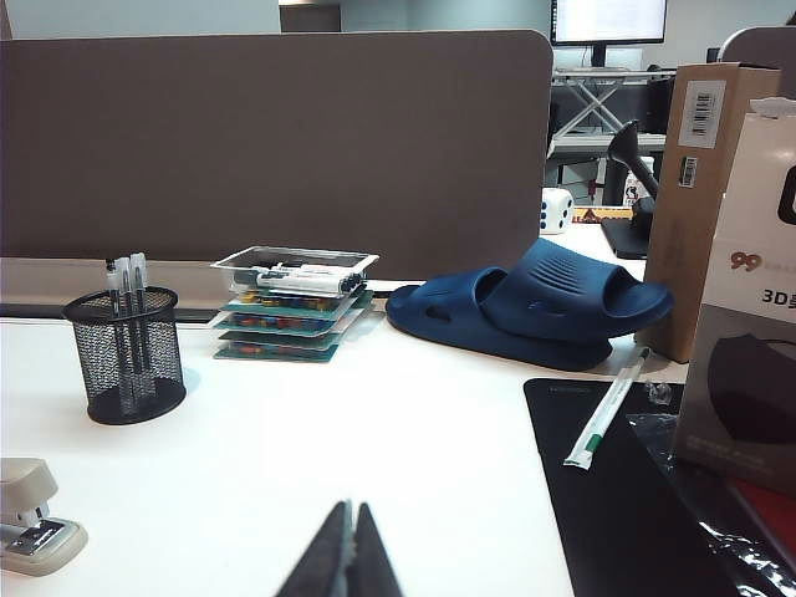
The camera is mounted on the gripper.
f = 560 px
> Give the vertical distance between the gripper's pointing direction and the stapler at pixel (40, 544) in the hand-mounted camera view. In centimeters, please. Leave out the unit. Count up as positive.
-22.7
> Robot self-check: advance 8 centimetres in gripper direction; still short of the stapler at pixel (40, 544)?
Yes
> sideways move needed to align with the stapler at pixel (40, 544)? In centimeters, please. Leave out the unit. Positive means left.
21.6
